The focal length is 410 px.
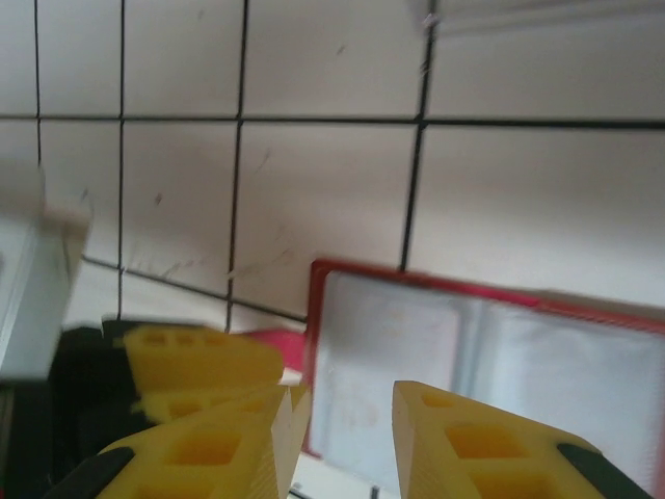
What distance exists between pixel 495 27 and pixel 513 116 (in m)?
0.035

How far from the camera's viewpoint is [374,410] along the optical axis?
189mm

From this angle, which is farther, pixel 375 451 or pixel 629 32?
pixel 375 451

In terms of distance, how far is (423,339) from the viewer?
0.175 m

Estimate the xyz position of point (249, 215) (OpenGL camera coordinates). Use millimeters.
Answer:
(-44, 21, -222)

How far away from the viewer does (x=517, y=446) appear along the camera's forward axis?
6.3 cm

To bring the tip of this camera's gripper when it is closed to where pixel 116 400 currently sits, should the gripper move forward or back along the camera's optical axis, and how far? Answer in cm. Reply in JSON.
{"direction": "forward", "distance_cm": 2.4}

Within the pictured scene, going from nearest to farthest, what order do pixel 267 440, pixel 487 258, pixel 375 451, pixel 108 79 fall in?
pixel 267 440, pixel 487 258, pixel 375 451, pixel 108 79

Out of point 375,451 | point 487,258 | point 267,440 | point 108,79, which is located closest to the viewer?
point 267,440

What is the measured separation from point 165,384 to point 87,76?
24.3cm

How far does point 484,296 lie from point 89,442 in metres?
0.143

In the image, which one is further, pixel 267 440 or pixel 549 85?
pixel 549 85

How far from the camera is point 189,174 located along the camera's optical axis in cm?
24.1

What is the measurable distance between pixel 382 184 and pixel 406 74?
4.7 centimetres

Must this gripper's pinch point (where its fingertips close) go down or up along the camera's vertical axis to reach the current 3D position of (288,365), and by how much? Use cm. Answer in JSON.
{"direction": "down", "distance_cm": 2.4}

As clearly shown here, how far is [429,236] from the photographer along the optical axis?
6.94 inches

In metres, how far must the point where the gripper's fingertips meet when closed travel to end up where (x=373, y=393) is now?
0.101

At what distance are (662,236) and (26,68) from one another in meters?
0.411

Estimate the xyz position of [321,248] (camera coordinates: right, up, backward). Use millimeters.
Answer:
(-5, 2, -203)

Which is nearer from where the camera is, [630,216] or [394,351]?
[630,216]

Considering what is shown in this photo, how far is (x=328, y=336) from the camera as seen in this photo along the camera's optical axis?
0.648ft

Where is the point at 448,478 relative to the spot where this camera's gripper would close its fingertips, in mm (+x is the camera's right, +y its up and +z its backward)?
(14, 4, 38)

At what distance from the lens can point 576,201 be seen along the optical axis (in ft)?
0.488

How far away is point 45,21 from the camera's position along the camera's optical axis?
0.294 metres

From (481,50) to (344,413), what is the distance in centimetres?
16.9

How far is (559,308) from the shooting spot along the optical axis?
0.506ft

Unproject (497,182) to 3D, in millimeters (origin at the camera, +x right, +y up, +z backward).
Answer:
(65, 28, -161)
